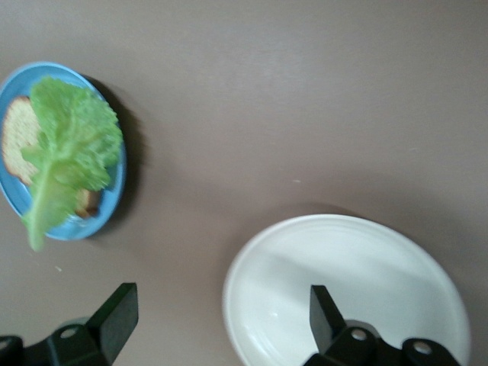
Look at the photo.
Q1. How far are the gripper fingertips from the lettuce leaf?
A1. 22.8 cm

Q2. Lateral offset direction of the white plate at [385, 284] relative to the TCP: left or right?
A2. right

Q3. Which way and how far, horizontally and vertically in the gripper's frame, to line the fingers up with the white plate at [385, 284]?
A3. right by 13.2 cm, down by 3.6 cm

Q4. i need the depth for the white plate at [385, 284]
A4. 25.2 cm

